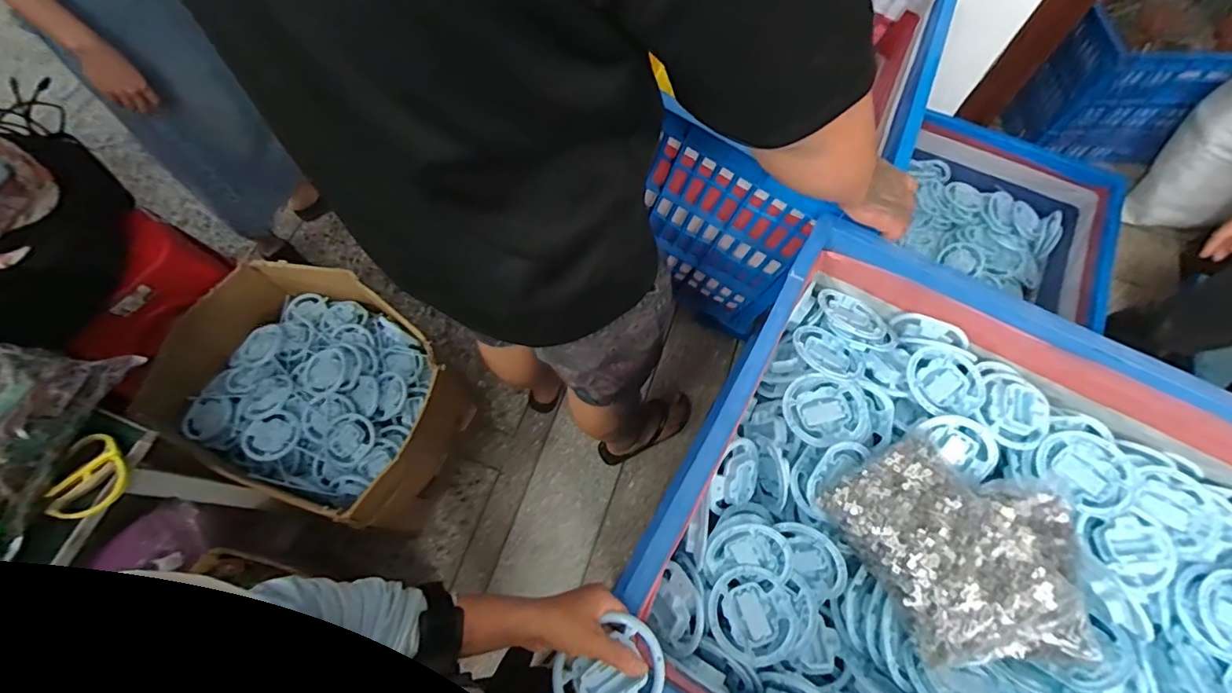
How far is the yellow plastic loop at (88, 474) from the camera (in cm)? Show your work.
Endpoints: (46, 492), (125, 491)
Actual span ≈ 9.8 cm
Apparent span = sqrt((125 - 46)^2 + (492 - 491)^2) = 79 px
Focal length ≈ 520 px
Distance from the camera = focal length * actual span / apparent span = 520 * 9.8 / 79 = 64.5 cm
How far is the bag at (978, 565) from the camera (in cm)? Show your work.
Endpoints: (822, 511), (1073, 511)
Actual span ≈ 29.3 cm
Apparent span = 1073 - 822 = 251 px
Distance from the camera = focal length * actual span / apparent span = 520 * 29.3 / 251 = 60.7 cm
